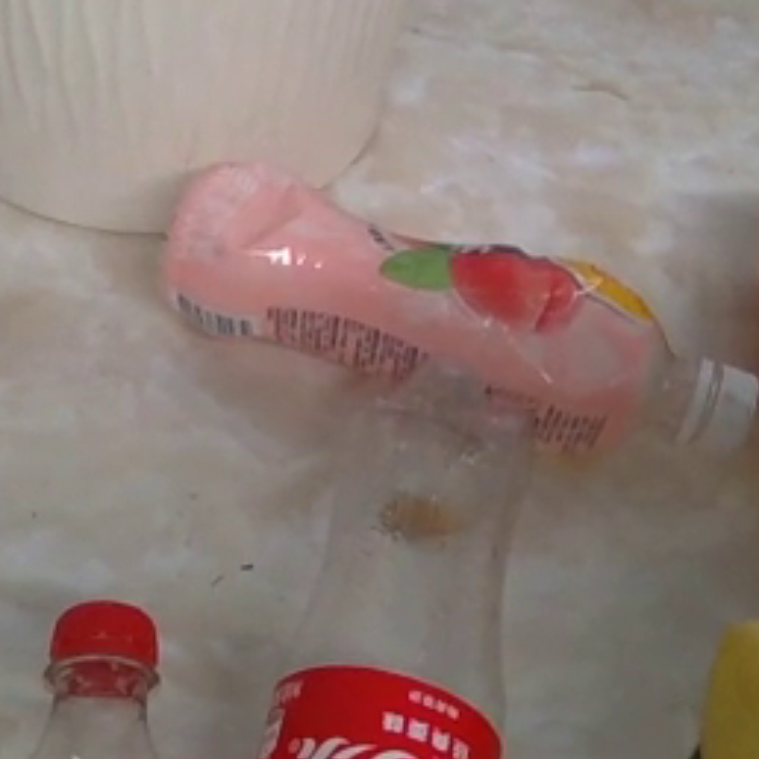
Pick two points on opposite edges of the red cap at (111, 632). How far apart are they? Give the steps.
True span ≈ 2.9 cm
Edges: (55, 628), (158, 637)
Span in the image = √((158 - 55)² + (637 - 628)²) = 103 px
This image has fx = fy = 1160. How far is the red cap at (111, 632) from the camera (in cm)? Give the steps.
Distance = focal length × true span / span in the image = 1160 × 2.9 / 103 = 32.7 cm
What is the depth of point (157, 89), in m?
0.427
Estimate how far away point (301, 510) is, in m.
0.399
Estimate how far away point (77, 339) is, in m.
0.450
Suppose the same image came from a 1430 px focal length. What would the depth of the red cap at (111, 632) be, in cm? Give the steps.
Distance = focal length × true span / span in the image = 1430 × 2.9 / 103 = 40.3 cm
